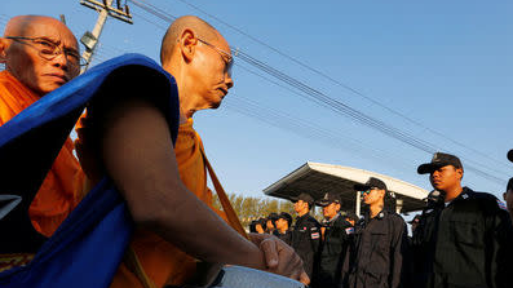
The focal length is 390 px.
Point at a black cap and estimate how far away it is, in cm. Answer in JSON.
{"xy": [439, 163], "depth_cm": 230.1}
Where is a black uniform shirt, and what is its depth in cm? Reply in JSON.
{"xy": [376, 256], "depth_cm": 248.8}
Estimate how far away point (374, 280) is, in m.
2.419
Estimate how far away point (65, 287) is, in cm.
66.7
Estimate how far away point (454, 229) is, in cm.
197.9
